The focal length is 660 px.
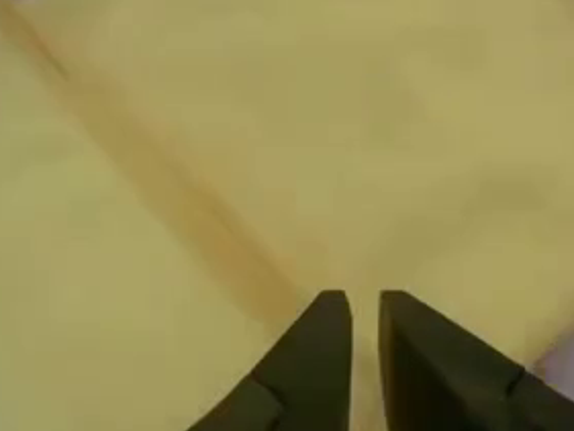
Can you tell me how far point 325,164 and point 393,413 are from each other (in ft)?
0.33

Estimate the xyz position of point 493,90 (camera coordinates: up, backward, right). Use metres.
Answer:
(0.036, -0.191, 0.060)

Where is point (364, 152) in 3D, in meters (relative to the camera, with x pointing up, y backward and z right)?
(0.018, -0.189, 0.022)

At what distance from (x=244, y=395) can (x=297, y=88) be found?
0.475ft

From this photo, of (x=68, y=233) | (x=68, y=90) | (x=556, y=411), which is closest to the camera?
(x=556, y=411)

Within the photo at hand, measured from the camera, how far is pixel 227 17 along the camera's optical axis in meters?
0.22

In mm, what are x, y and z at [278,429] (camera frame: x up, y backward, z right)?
(-20, -62, -1)

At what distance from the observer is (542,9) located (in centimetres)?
20.2

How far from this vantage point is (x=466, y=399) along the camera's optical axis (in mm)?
70

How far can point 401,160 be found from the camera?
186 millimetres

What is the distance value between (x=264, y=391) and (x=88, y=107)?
0.16 m

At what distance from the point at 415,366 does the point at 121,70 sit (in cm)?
16.1

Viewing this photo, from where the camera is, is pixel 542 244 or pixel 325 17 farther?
pixel 325 17

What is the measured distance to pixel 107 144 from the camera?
20.0cm

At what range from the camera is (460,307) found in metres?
0.16

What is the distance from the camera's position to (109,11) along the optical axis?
0.743 feet

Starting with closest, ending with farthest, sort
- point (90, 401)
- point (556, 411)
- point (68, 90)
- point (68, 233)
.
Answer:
point (556, 411) < point (90, 401) < point (68, 233) < point (68, 90)

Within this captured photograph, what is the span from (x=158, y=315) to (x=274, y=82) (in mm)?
80

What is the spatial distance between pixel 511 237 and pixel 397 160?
0.124ft

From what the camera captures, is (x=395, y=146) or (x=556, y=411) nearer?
(x=556, y=411)

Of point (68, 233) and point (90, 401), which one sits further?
point (68, 233)

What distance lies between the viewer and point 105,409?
0.539 ft

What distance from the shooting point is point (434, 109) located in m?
0.19
